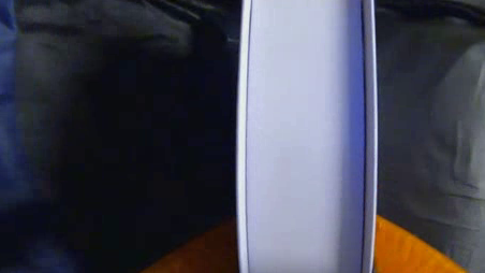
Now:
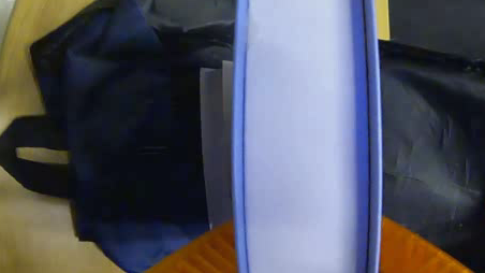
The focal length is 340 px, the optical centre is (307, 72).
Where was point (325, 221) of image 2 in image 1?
moved
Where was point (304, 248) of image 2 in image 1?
moved
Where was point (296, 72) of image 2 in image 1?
moved
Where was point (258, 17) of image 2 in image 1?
moved
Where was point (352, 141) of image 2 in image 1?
moved
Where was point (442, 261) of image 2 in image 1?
on the gripper
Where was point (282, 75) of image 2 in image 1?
moved
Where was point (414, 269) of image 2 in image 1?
on the gripper
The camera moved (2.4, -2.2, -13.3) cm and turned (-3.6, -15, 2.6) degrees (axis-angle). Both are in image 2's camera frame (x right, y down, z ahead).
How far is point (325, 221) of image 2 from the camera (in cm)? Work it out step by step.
Match in image 1: it moved, so can't triangulate
Estimated depth ≈ 9.1 cm
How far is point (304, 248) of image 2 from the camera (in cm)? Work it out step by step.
Match in image 1: it moved, so can't triangulate
Estimated depth ≈ 8.9 cm
